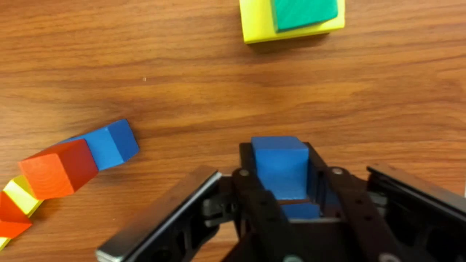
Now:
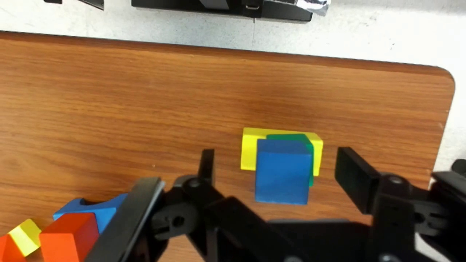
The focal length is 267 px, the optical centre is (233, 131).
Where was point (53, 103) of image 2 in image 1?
[17, 26]
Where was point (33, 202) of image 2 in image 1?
[23, 153]
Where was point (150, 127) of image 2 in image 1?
[132, 31]
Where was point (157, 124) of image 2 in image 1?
[139, 24]
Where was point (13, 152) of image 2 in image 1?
out of view
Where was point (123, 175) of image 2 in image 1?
[113, 98]
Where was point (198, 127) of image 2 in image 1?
[187, 18]
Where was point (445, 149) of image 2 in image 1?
out of view
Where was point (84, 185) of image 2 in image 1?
[73, 120]
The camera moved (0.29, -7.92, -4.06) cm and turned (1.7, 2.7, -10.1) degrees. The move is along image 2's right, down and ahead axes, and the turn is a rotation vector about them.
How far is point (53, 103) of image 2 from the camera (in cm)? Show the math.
Same point in image 1: (17, 26)
Lens distortion: small
Corrected for the turn = (17, 26) rotated by (-1.7, -2.7, 10.1) degrees = (21, -7)
Disparity in y = -7 - 103 = -110 px
Pixels from centre = -7 - 131 = -138 px
Depth = (focal length × move down - pixels from centre × move ahead) / disparity = (267 × (-7.92) - (-138) × (-4.06)) / (-110) = (-2114.64 - 560.28) / (-110) = -2674.92 / (-110) = 24.3 cm
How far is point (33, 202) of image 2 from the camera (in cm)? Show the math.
Same point in image 1: (23, 153)
Lens distortion: small
Corrected for the turn = (23, 153) rotated by (-1.7, -2.7, 10.1) degrees = (0, 122)
Disparity in y = 122 - 202 = -80 px
Pixels from centre = 122 - 131 = -9 px
Depth = (focal length × move down - pixels from centre × move ahead) / disparity = (267 × (-7.92) - (-9) × (-4.06)) / (-80) = (-2114.64 - 36.54) / (-80) = -2151.18 / (-80) = 26.9 cm
